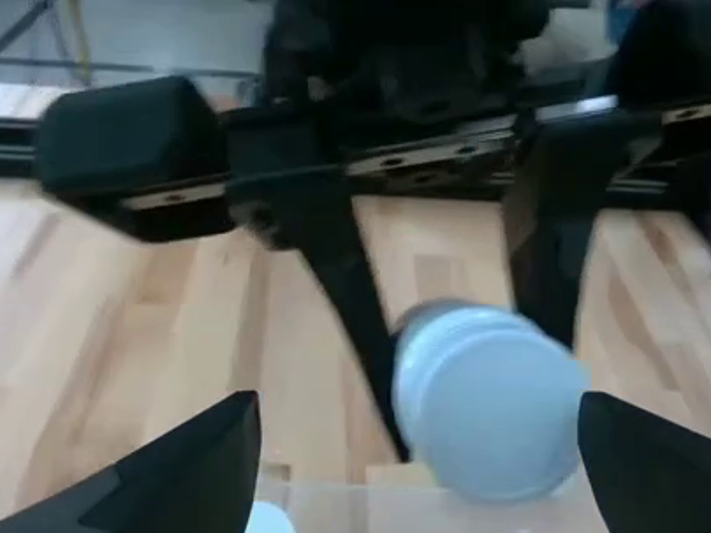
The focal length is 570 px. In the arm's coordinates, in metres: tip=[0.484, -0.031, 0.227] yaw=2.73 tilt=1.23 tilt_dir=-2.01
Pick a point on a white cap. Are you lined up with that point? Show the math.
White cap: at (490, 380)
Spot straight below the gripper: (423, 420)
Gap right in the picture ~ 0.012 m
Gap up in the picture ~ 0.005 m
Picture right, in the arm's axes = (cos(yaw), sin(yaw)) = (cos(2.73), sin(2.73)) = (-0.916, 0.400)
Picture up, in the arm's axes = (-sin(yaw), cos(yaw)) = (-0.400, -0.916)
Move = gap right * picture right + gap up * picture up = 0.012 * (-0.916, 0.400) + 0.005 * (-0.400, -0.916) = (-0.013, 0.000) m
Target = tip + move = (0.484, -0.031) + (-0.013, 0.000) = (0.471, -0.031) m
Length of the move = sqrt((-0.013)**2 + 0.000**2) = 0.013 m
Lined up (within 0.02 m)? 0.013 < 0.02, so yes
